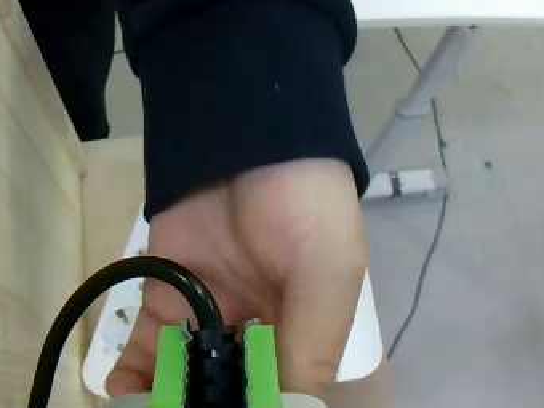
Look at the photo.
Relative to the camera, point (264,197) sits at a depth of 0.19 m.
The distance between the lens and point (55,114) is 0.33 m.
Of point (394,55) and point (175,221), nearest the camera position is point (175,221).
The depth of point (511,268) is 1.45 m.
